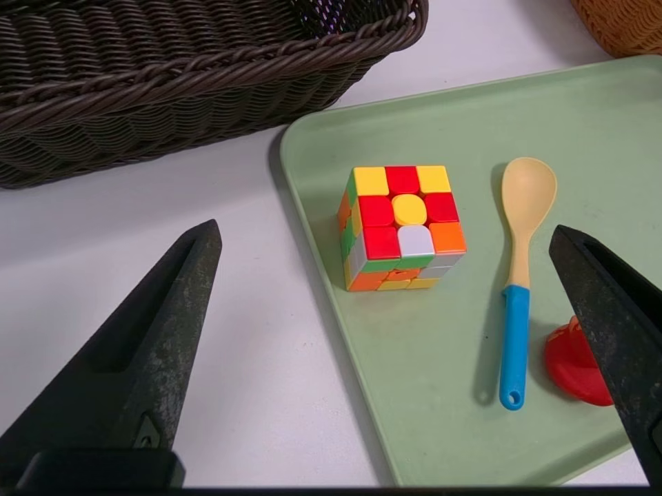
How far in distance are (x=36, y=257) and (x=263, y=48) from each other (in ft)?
0.577

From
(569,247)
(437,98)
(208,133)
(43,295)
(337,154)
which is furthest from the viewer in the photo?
(437,98)

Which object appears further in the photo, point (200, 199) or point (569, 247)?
point (200, 199)

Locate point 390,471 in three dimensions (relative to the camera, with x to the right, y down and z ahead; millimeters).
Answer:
(33, 121, 238)

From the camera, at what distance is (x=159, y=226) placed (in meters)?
0.277

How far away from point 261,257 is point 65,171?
126mm

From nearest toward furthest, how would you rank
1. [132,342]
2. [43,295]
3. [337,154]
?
[132,342], [43,295], [337,154]

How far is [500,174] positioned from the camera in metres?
0.326

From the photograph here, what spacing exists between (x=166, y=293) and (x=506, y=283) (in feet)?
0.806

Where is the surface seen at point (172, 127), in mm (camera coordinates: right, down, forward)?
(-93, -71, 264)

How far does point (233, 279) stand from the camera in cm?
27.0

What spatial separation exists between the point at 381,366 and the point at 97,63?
272 millimetres

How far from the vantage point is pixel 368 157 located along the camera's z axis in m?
0.315

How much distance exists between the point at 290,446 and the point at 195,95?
0.184 metres

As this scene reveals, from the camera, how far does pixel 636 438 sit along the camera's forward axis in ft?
0.275

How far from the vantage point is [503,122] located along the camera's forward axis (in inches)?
13.67

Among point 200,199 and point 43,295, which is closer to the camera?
point 43,295

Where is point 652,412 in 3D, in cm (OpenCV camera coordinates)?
(6.0, 3.0, 7.9)

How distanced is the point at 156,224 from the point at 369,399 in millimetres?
164

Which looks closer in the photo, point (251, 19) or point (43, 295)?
point (43, 295)

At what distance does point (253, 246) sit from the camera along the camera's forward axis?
0.917ft

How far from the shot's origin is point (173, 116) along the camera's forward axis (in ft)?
0.815

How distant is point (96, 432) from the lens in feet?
0.211
